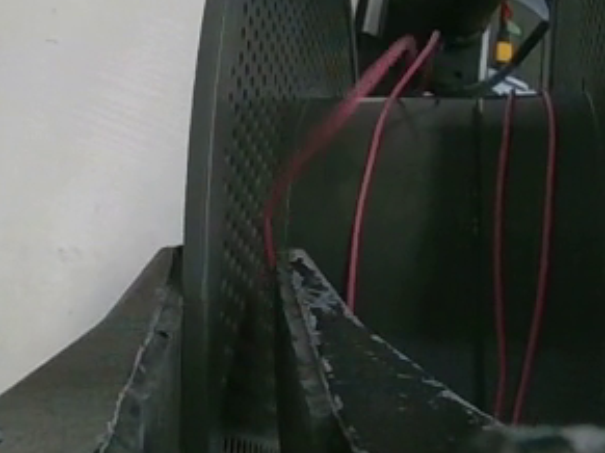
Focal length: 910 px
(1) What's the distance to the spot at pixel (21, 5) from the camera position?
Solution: 19.8 in
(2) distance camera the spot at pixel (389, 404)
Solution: 3.3 in
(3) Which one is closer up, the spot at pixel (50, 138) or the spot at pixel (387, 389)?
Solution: the spot at pixel (387, 389)
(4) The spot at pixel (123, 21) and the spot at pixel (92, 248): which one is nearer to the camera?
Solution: the spot at pixel (92, 248)
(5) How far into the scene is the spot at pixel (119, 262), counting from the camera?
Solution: 17.9 in
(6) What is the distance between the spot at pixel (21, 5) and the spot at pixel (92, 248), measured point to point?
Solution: 6.1 in
